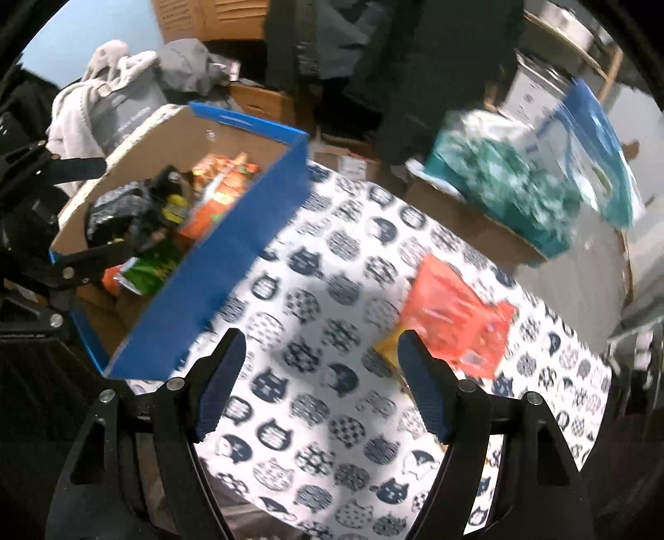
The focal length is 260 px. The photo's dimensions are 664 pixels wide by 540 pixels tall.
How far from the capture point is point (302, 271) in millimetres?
281

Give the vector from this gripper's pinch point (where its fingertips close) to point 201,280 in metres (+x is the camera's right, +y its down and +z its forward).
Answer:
(-0.112, -0.026, 0.088)

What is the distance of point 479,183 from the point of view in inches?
12.92

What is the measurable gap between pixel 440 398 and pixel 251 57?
1098 mm

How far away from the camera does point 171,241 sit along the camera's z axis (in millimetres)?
210

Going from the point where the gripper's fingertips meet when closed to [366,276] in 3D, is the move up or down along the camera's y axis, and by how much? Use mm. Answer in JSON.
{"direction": "up", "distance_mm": 28}

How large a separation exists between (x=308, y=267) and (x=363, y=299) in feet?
0.235

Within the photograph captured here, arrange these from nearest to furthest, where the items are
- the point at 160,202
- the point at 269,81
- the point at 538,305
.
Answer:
the point at 160,202, the point at 538,305, the point at 269,81

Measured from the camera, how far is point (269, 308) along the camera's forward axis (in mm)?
268

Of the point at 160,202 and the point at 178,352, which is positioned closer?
the point at 160,202

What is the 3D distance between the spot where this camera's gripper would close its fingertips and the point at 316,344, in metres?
0.143

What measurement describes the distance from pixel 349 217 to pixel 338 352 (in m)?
0.158

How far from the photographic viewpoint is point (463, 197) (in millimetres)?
400

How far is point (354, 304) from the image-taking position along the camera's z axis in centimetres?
28.3

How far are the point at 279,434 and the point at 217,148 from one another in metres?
0.415

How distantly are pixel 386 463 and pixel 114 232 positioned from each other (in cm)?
40.3

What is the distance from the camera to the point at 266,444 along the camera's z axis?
0.218 metres

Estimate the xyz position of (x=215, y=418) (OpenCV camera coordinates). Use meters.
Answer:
(-0.037, 0.052, 0.073)

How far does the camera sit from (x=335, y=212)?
31.0 centimetres

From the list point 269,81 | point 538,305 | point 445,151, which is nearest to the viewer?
point 538,305

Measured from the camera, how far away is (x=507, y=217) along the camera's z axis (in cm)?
37.0

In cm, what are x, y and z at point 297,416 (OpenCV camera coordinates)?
(-2.5, 15.6, 23.7)

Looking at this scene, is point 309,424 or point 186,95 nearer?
point 309,424

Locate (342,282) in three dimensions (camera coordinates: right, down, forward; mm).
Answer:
(23, 16, 288)

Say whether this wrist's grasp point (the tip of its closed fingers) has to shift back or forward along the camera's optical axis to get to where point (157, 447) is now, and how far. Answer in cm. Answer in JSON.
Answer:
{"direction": "back", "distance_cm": 8.3}

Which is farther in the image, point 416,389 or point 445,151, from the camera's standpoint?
point 445,151

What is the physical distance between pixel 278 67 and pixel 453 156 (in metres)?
0.474
